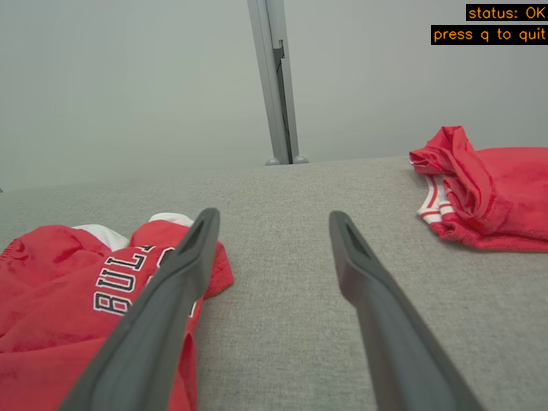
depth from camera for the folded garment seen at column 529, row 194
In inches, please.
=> About 9 in.
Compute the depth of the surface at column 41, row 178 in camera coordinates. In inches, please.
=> About 35 in.
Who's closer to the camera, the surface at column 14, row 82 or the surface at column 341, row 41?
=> The surface at column 341, row 41.
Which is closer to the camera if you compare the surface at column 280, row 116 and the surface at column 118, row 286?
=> The surface at column 118, row 286.
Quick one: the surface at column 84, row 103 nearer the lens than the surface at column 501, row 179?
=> Nope.
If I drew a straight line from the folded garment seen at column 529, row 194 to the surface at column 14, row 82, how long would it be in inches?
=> About 42 in.
